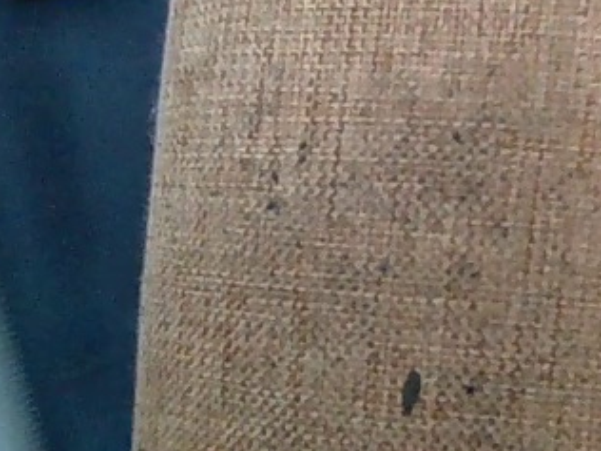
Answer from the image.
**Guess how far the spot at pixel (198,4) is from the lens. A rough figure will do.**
3 in.

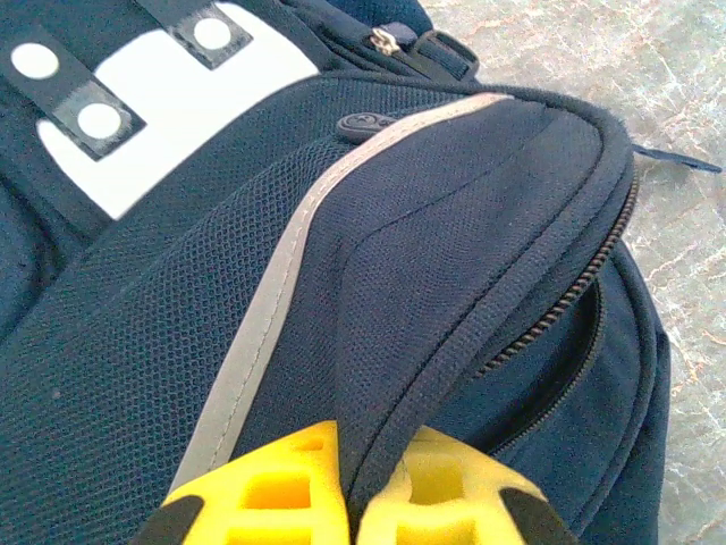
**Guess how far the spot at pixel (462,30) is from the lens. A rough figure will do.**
12 in.

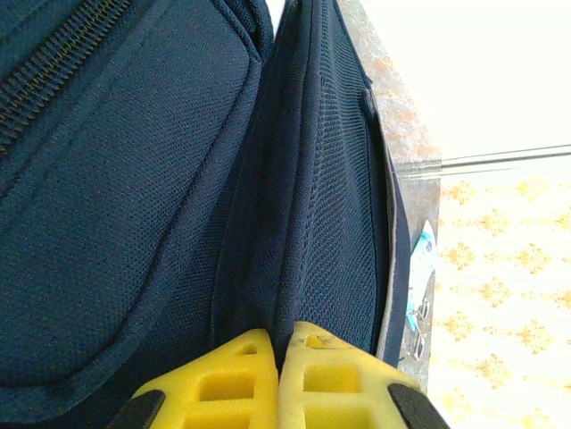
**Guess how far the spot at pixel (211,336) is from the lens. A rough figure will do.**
5 in.

